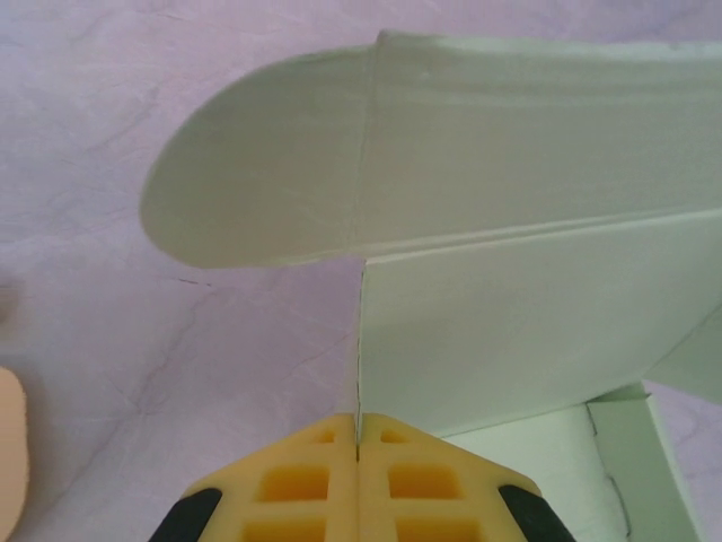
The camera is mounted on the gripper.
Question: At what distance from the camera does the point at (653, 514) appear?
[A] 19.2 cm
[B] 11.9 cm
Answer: [A] 19.2 cm

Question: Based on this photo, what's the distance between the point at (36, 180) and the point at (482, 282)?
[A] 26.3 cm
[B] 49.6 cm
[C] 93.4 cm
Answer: [A] 26.3 cm

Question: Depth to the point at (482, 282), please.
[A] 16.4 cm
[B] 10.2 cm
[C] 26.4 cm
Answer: [B] 10.2 cm

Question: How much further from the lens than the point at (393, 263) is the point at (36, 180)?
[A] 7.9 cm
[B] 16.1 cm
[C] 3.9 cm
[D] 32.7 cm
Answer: [B] 16.1 cm

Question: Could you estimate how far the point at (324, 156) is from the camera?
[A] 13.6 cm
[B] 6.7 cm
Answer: [B] 6.7 cm

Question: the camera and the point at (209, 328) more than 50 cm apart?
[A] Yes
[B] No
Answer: [B] No

